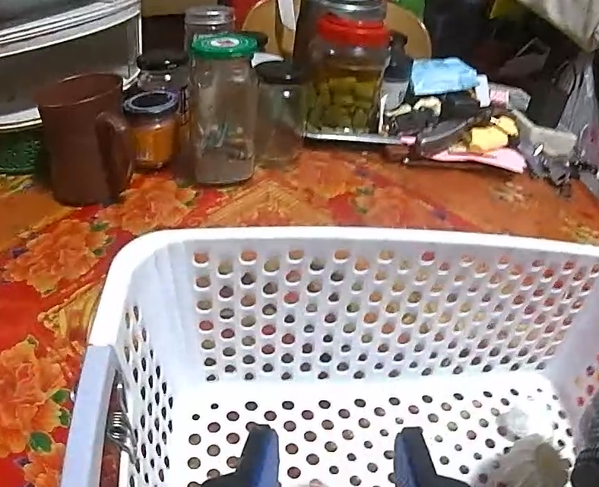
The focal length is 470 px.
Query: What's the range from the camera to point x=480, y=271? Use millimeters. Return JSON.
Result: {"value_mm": 249}
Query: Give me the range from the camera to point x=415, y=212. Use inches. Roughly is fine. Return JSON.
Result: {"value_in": 19}
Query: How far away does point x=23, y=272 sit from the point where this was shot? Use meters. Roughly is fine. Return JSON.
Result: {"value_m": 0.36}
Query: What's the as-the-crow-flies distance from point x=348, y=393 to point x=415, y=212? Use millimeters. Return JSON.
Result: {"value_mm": 243}
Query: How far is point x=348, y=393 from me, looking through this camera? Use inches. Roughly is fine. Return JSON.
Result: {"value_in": 11}
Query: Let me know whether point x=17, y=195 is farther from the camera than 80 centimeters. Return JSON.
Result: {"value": false}
